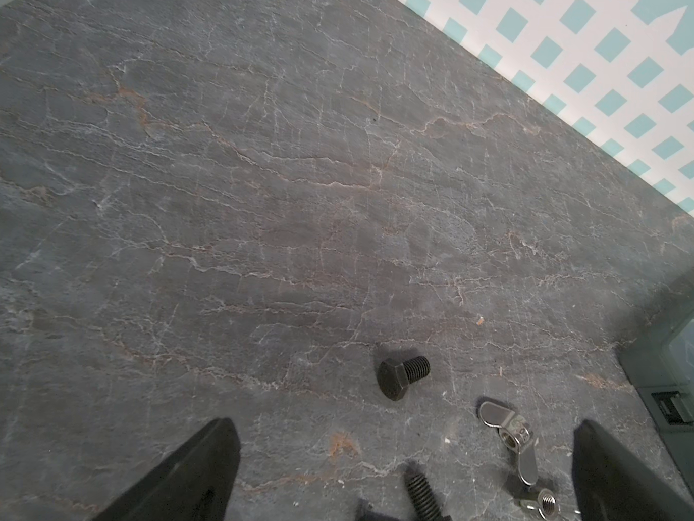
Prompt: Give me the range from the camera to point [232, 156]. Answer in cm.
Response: Close to 26.0 cm.

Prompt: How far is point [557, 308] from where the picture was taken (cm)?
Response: 30.1 cm from the camera.

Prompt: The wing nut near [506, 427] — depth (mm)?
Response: I'd say 229 mm.

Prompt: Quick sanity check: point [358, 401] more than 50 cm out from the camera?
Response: nope

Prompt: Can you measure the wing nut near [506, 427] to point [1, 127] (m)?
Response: Approximately 0.357 m.

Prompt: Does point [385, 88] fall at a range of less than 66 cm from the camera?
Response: yep

